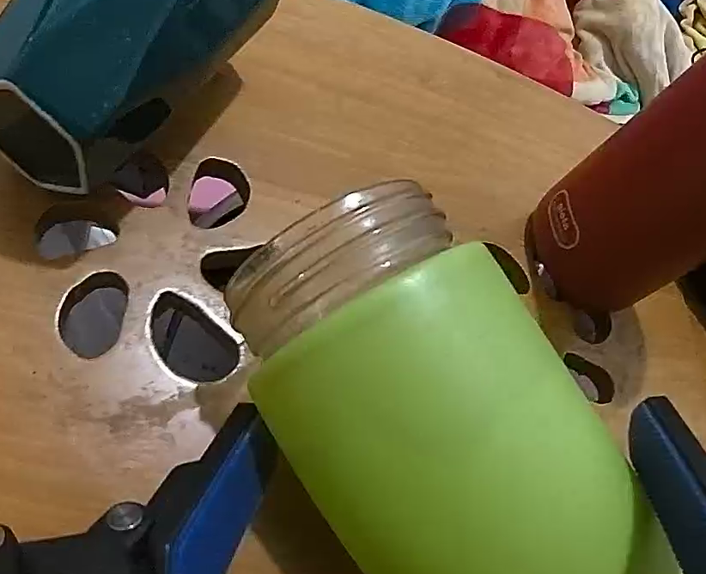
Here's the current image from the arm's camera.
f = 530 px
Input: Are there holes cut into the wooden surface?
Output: Yes, several rounded ones.
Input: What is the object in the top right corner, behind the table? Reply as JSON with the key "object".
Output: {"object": "colourful blanket or cloth"}
Input: What is the depth value of the red tumbler at (678, 177)? Give it in centimeters.
Output: It's about 14.1 cm away.
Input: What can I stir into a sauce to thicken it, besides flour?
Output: Cornstarch mixed with cold water.
Input: Looking at this photo, what's the depth of pixel (544, 345)? Give it in centimeters.
Output: I'd say 10.4 cm.
Input: Less than 7 cm from the camera: is that where the teal cup at (128, 14) is? Return a boolean.
Output: false
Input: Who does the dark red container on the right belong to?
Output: The photo can't show who owns it.
